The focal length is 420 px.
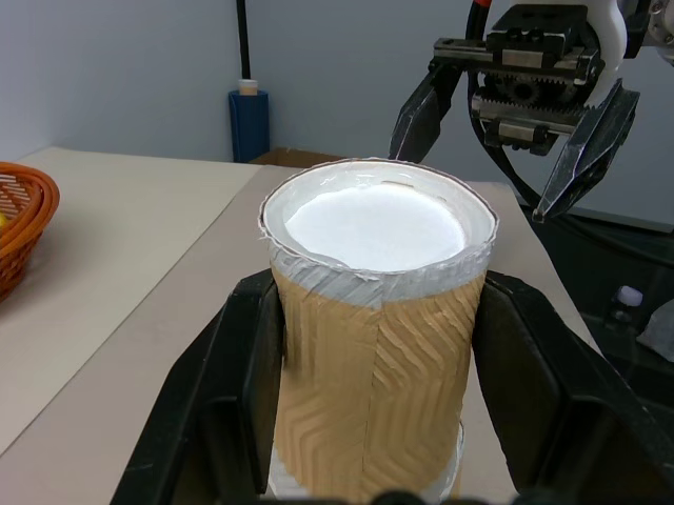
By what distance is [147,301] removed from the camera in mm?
359

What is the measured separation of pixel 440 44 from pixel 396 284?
18.5cm

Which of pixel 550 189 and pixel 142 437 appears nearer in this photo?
pixel 142 437

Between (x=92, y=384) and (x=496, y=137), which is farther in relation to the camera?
(x=92, y=384)

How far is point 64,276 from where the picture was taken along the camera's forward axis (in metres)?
0.383

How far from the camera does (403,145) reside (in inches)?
7.48

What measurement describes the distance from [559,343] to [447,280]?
21mm

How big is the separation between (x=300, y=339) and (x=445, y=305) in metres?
0.029

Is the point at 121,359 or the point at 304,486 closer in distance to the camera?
the point at 304,486

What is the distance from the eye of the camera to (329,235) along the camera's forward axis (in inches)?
3.57

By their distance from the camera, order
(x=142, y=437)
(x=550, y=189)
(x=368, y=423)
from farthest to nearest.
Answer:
(x=550, y=189), (x=368, y=423), (x=142, y=437)

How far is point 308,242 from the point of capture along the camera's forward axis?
3.42 inches

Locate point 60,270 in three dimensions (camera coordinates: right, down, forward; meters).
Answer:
(-0.264, 0.017, 0.388)

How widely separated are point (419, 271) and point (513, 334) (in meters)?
0.020

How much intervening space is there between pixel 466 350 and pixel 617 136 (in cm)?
12.0

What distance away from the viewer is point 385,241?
89mm

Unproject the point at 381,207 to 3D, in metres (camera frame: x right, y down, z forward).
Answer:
(0.011, -0.011, 0.104)

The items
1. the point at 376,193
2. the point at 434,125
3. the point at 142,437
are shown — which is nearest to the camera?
the point at 142,437

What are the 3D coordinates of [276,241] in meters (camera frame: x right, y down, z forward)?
(-0.012, -0.002, 0.084)

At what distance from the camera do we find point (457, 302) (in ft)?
0.260

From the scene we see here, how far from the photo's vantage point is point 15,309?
0.341 m

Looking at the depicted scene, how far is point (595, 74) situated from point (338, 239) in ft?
0.562

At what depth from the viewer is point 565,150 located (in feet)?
0.500
